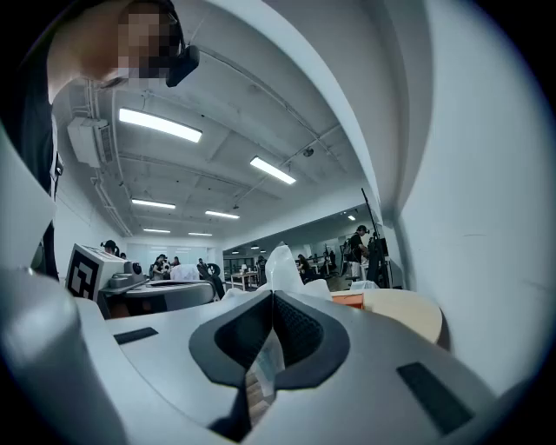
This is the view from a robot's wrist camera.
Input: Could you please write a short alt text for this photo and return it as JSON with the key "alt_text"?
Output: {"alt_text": "Fisheye view from a gripper in a bright white room with ceiling lights and several people working in the background"}
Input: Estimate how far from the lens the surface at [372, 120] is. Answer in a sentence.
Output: The z-distance from the camera to the surface at [372, 120] is 1.0 feet.
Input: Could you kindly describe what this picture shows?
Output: It is a wide-angle view from a gripper in a large white room, with a person leaning in at the upper left and other people working farther back.
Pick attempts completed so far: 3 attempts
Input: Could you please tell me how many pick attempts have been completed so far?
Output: 3 attempts
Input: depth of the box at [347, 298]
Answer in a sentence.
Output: The box at [347, 298] is at a depth of 2.1 feet.
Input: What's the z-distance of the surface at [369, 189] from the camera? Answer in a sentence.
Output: The distance between the camera and the surface at [369, 189] comes out to 9.1 feet.
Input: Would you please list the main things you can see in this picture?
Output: In view are dark gripper jaws, a grey and white gripper body, a black-and-white square marker, a rounded light tan surface, ceiling lights, pipes and several people.
